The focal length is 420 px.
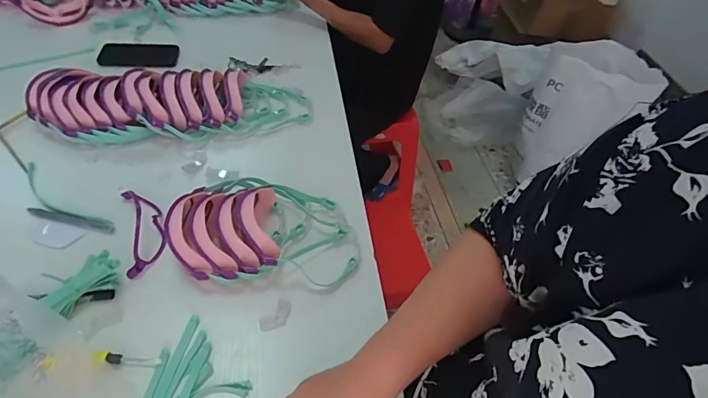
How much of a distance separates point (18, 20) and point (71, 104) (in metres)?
0.404

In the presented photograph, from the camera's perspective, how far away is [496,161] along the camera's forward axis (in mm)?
1911

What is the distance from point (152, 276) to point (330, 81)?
554 millimetres

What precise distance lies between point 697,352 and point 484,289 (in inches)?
8.90

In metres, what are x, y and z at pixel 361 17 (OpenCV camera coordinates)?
(0.019, -0.441, 1.012)

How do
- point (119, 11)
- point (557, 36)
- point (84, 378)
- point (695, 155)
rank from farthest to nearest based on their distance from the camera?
point (557, 36)
point (119, 11)
point (84, 378)
point (695, 155)

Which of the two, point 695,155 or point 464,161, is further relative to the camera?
point 464,161

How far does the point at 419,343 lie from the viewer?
0.401m

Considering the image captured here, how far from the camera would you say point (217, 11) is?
106.1cm

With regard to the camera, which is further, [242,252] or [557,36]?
[557,36]

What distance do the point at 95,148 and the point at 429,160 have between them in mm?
1364

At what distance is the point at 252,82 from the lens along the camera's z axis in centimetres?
87.5

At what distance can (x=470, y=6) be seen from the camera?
100.61 inches

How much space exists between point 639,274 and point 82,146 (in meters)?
0.824

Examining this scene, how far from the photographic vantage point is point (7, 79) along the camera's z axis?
83.7 centimetres

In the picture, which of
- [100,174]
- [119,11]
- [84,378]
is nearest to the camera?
[84,378]

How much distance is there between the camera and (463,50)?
2.150 m

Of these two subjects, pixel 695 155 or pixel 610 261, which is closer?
pixel 695 155

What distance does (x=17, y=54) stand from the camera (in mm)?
891

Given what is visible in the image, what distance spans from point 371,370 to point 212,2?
100.1 centimetres

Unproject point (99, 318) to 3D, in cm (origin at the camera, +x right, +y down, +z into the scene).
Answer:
(-33.2, 15.6, 54.3)

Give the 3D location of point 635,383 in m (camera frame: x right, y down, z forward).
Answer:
(0.127, 0.084, 0.188)

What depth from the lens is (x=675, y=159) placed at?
0.193m
